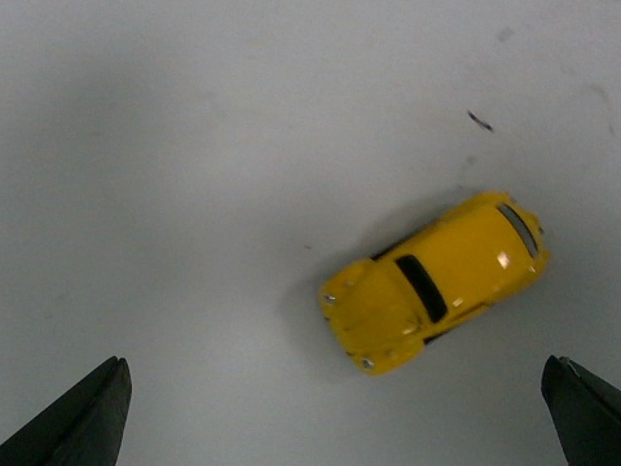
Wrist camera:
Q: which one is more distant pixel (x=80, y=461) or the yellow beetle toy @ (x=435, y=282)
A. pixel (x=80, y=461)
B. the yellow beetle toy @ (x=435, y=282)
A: B
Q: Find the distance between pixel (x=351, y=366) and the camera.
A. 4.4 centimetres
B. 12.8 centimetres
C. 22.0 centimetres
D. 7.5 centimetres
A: C
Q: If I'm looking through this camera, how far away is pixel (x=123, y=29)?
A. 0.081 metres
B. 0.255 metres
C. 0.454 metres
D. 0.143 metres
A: B
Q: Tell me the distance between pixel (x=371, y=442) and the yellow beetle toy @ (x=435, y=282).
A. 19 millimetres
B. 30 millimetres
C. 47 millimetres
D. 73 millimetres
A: D
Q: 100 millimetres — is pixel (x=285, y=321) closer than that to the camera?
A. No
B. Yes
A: A
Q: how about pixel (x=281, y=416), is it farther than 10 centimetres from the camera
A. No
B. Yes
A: B
